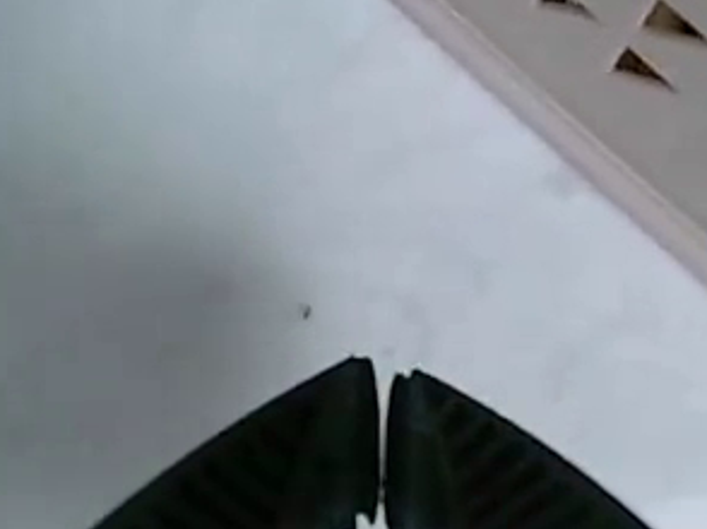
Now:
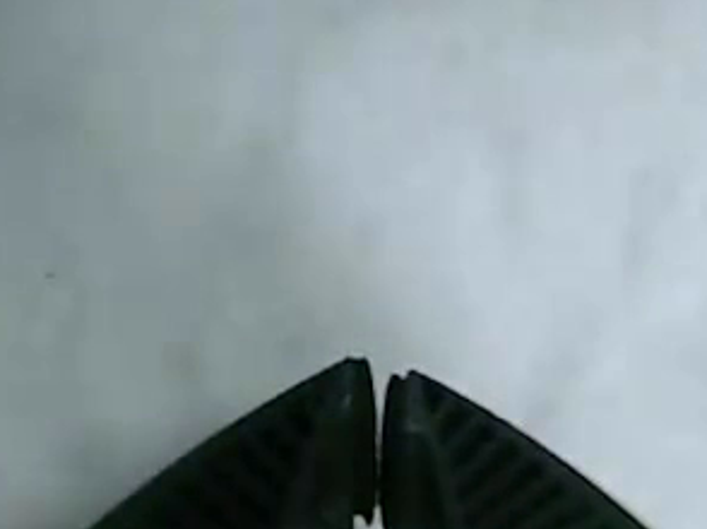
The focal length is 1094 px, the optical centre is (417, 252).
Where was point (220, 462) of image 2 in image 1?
on the gripper
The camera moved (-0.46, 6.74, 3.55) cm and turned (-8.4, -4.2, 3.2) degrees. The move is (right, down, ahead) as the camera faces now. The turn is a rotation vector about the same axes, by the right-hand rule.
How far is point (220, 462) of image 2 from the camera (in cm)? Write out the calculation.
In image 1: it moves with the camera, so can't triangulate
Estimated depth ≈ 11.4 cm
